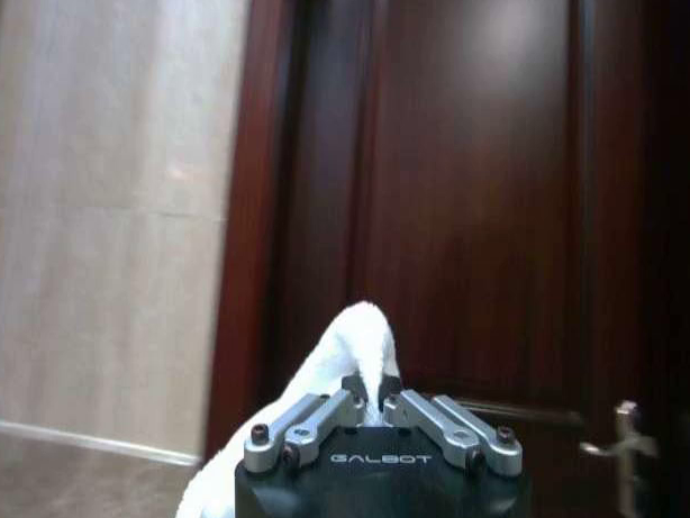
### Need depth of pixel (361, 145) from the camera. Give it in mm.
approx. 738mm

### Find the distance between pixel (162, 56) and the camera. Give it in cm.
approx. 70.4cm

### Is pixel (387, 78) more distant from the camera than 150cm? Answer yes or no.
no

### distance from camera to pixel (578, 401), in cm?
approx. 62.4cm

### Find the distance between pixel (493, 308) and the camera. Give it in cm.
approx. 66.5cm

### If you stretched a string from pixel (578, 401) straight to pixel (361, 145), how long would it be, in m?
approx. 0.527m

